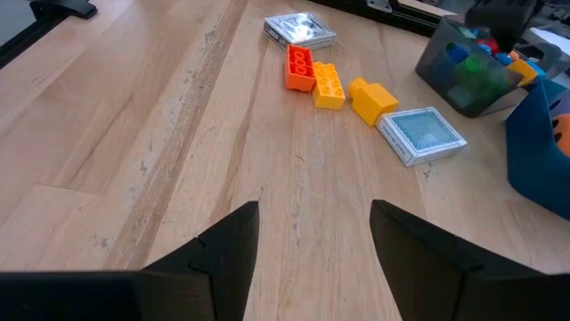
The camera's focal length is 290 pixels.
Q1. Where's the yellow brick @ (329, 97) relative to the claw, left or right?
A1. right

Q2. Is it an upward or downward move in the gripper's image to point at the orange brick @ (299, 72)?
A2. up

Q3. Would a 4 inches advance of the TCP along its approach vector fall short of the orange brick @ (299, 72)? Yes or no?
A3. Yes

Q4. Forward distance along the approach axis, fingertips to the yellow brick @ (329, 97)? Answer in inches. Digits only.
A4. 9.5

